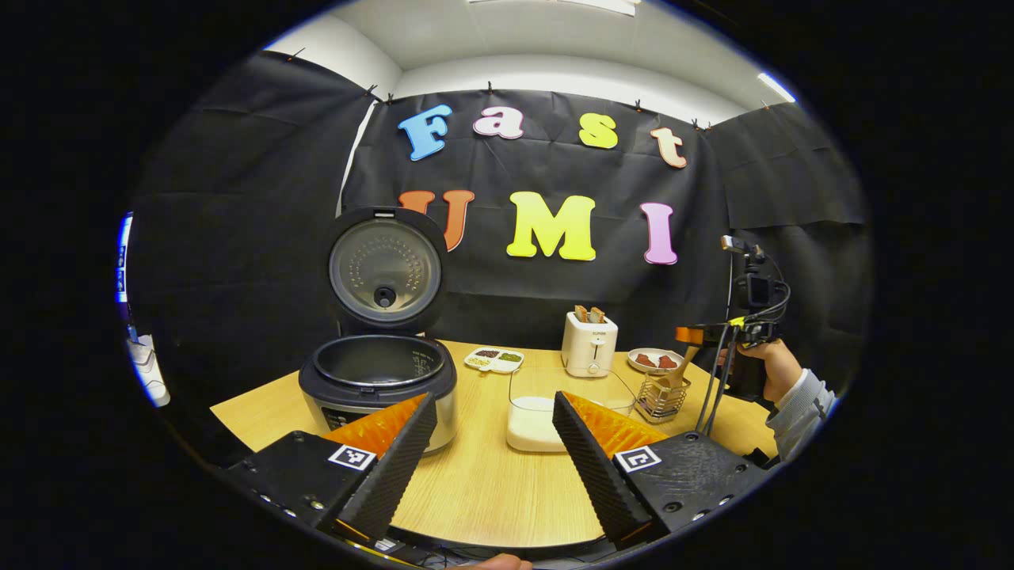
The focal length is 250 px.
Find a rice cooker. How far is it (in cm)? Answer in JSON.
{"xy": [382, 365], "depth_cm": 38.5}
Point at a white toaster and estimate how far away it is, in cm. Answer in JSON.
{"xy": [589, 337], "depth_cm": 57.6}
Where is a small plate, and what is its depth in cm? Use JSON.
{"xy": [505, 366], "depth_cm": 64.7}
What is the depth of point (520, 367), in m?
0.668
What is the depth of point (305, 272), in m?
0.766
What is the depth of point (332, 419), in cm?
19.6
